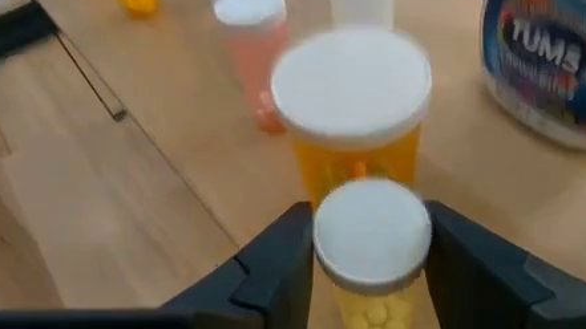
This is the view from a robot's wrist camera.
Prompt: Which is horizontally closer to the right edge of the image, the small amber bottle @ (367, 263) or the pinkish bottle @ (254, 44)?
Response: The small amber bottle

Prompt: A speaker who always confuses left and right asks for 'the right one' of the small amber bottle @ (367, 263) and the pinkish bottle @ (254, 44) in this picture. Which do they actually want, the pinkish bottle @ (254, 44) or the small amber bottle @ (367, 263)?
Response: The pinkish bottle

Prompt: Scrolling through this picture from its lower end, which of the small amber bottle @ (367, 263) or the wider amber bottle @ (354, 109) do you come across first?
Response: The small amber bottle

